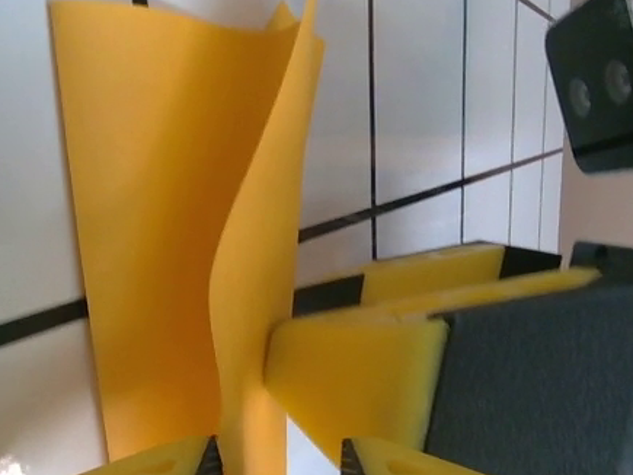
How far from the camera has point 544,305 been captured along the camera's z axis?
0.09 m

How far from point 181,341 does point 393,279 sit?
0.07 m

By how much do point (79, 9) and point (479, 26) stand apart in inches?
9.41

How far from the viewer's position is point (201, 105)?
0.12 meters

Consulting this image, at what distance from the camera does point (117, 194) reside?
10.3 centimetres

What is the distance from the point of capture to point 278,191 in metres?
0.12

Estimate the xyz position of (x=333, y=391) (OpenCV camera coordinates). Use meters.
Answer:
(0.003, 0.028, 0.104)

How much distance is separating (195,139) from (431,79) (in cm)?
14.7

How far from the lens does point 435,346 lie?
0.09 metres

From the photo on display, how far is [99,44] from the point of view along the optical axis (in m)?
0.10

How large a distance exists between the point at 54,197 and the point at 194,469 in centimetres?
5.0

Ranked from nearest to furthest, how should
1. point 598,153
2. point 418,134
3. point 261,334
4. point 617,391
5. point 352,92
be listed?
point 617,391 → point 261,334 → point 598,153 → point 352,92 → point 418,134

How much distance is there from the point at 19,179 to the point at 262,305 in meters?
0.05

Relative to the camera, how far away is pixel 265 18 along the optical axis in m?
0.14

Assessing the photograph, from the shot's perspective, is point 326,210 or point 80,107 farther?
point 326,210

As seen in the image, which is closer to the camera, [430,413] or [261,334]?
[430,413]

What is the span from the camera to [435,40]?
241 mm

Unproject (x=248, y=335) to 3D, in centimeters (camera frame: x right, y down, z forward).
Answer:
(-1.3, 1.9, 11.1)

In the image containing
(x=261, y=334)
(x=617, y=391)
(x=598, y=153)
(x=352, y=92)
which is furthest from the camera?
(x=352, y=92)

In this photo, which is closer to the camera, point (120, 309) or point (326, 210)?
point (120, 309)

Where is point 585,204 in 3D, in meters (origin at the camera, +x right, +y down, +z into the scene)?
(0.270, -0.033, 0.599)

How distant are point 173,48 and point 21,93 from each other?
1.34 inches

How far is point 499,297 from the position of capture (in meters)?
0.10
